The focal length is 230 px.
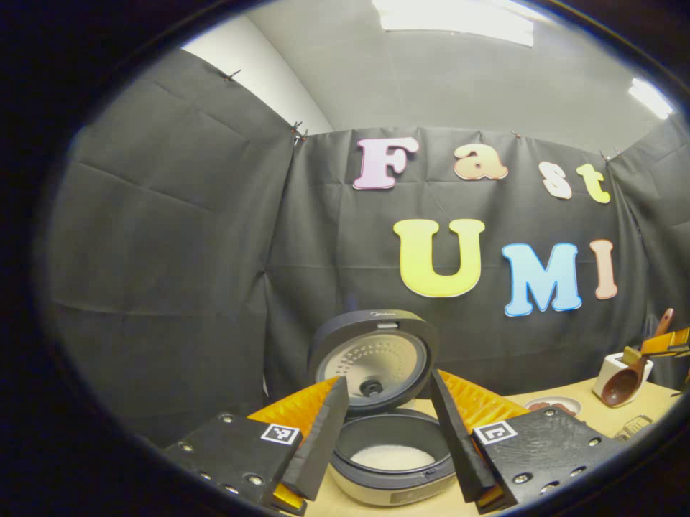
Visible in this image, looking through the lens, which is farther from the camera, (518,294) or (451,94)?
(451,94)

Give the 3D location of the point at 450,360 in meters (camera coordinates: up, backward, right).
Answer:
(-0.423, -0.681, 0.360)

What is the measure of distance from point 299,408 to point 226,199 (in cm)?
89.4

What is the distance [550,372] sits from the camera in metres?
0.518

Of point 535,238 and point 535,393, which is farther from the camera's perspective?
point 535,238

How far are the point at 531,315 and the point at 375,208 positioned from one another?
0.797 m

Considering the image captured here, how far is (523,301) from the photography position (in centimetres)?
64.4

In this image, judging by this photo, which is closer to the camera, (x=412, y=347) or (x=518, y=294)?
(x=412, y=347)

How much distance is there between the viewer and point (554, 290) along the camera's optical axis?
0.606 metres

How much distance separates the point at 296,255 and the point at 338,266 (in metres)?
0.188

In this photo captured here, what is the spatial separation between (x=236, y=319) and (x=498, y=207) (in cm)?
114.8

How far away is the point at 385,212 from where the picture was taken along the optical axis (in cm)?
89.7

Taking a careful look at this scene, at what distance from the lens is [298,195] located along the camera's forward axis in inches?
40.63

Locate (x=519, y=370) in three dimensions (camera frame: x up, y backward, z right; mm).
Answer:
(-493, -578, 630)

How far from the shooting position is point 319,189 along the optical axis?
102.5 centimetres

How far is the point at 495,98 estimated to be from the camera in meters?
1.481

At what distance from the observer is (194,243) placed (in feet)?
2.168
